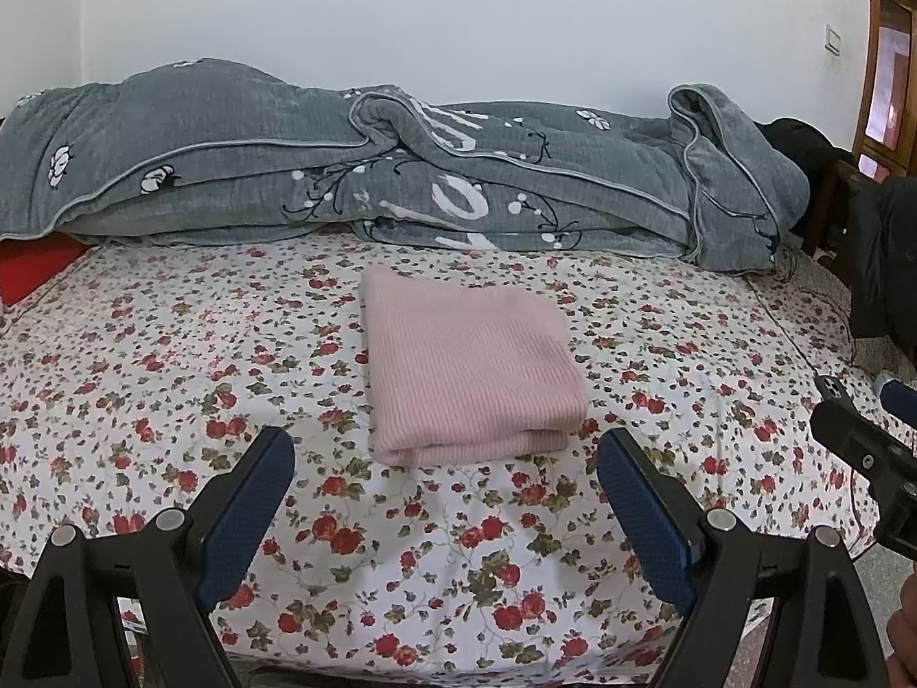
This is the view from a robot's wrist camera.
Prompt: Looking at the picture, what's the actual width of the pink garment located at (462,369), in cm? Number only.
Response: 18.9

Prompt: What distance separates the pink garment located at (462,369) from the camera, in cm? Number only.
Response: 36.9

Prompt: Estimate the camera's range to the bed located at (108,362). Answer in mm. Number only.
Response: 403

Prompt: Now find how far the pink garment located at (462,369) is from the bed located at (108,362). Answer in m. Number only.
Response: 0.438

